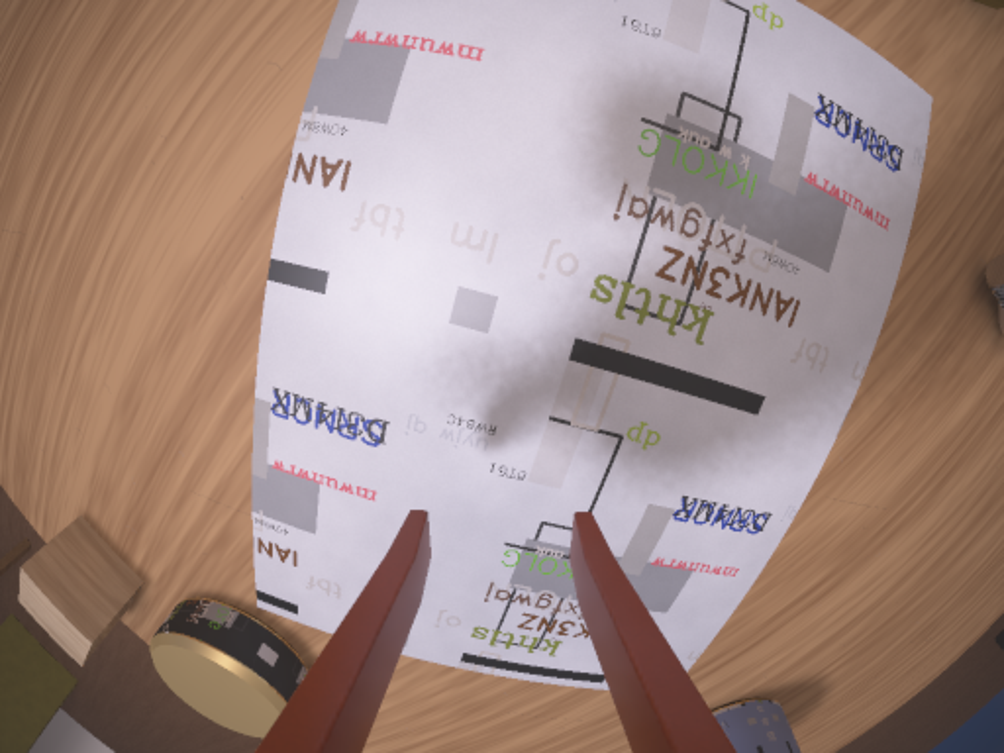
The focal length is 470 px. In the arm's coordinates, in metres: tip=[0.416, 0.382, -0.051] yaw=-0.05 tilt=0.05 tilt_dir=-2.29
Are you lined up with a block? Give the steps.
Block: pixel (77, 589)
Going straight down, the gripper lands at: (506, 446)
Error right in the picture ≈ -0.213 m
Error up in the picture ≈ -0.083 m
Picture right, in the arm's axes = (cos(yaw), sin(yaw)) = (cos(-0.05), sin(-0.05)) = (0.999, -0.050)
Picture up, in the arm's axes = (-sin(yaw), cos(yaw)) = (0.050, 0.999)
Move = error right × picture right + error up × picture up = -0.213 × (0.999, -0.050) + (-0.083) × (0.050, 0.999) = (-0.217, -0.072) m
Goal = tip + move = (0.416, 0.382) + (-0.217, -0.072) = (0.199, 0.310) m
Distance to move = √((-0.217)² + (-0.072)²) = 0.229 m
Lined up (within 0.02 m)? 0.229 ≥ 0.02, so no
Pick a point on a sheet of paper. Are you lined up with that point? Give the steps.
Sheet of paper: pixel (569, 306)
Going straight down, the gripper lands at: (506, 446)
Error right in the picture ≈ 0.019 m
Error up in the picture ≈ 0.045 m
Picture right, in the arm's axes = (cos(yaw), sin(yaw)) = (cos(-0.05), sin(-0.05)) = (0.999, -0.050)
Picture up, in the arm's axes = (-sin(yaw), cos(yaw)) = (0.050, 0.999)
Move = error right × picture right + error up × picture up = 0.019 × (0.999, -0.050) + 0.045 × (0.050, 0.999) = (0.021, 0.044) m
Goal = tip + move = (0.416, 0.382) + (0.021, 0.044) = (0.437, 0.426) m
Distance to move = √(0.021² + 0.044²) = 0.049 m
Lined up (within 0.02 m)? 0.049 ≥ 0.02, so no
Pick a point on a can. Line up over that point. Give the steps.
Can: pixel (226, 663)
Going straight down, the gripper lands at: (506, 446)
Error right in the picture ≈ -0.120 m
Error up in the picture ≈ -0.101 m
Picture right, in the arm's axes = (cos(yaw), sin(yaw)) = (cos(-0.05), sin(-0.05)) = (0.999, -0.050)
Picture up, in the arm's axes = (-sin(yaw), cos(yaw)) = (0.050, 0.999)
Move = error right × picture right + error up × picture up = -0.120 × (0.999, -0.050) + (-0.101) × (0.050, 0.999) = (-0.125, -0.095) m
Goal = tip + move = (0.416, 0.382) + (-0.125, -0.095) = (0.291, 0.287) m
Distance to move = √((-0.125)² + (-0.095)²) = 0.157 m
Lined up before the move (within 0.02 m)? 0.157 ≥ 0.02, so no
